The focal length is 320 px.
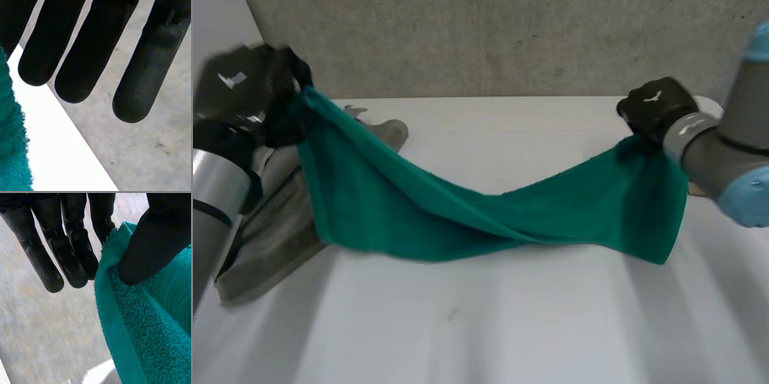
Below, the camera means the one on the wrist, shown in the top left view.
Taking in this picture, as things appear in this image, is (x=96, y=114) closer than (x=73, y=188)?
No

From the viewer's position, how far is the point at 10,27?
0.413ft

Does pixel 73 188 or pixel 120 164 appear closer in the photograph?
pixel 73 188

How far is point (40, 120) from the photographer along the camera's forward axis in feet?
1.595

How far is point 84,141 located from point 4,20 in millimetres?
478

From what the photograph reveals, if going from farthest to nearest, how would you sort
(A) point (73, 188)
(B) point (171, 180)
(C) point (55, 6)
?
(B) point (171, 180) → (A) point (73, 188) → (C) point (55, 6)

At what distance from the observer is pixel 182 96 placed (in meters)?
0.546

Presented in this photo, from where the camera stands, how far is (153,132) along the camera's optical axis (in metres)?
0.567

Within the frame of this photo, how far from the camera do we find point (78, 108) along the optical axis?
59.5cm

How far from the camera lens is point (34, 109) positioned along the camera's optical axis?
496mm

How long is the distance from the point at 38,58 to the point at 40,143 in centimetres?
33.0

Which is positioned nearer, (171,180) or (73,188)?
(73,188)

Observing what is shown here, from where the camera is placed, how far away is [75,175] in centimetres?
47.9

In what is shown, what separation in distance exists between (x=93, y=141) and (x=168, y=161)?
0.133 m

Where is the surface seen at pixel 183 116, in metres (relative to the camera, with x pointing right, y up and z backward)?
(0.139, -0.035, -0.550)

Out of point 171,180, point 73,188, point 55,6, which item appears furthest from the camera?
point 171,180

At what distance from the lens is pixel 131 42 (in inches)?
21.80

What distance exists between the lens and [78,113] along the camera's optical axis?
23.44 inches

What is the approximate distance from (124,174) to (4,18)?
0.504 m

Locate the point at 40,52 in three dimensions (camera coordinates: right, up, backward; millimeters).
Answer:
(-23, 18, -132)

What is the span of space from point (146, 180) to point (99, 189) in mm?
100

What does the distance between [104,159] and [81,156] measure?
69 millimetres

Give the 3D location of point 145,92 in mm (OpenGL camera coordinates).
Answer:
(18, 1, -123)
